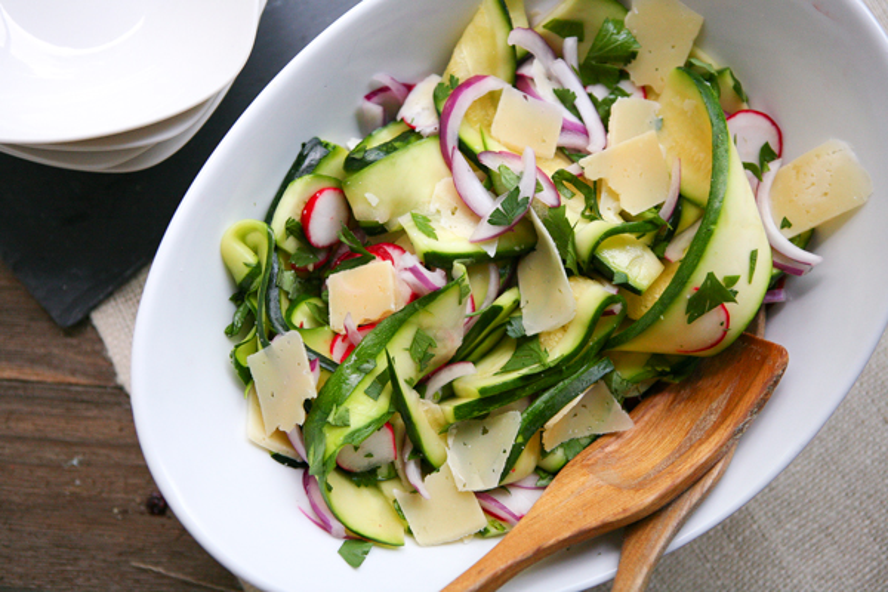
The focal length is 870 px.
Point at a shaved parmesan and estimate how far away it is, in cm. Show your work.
Location: (543, 284)
Opposite edges: (532, 207), (548, 330)
Span in the image = √((548 - 532)² + (330 - 207)²) = 124 px
True span ≈ 6.2 cm
Distance from the camera = focal length × true span / span in the image = 870 × 6.2 / 124 = 43.5 cm
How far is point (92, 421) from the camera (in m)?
0.572
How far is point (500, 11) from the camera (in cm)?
45.6
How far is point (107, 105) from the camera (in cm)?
50.7
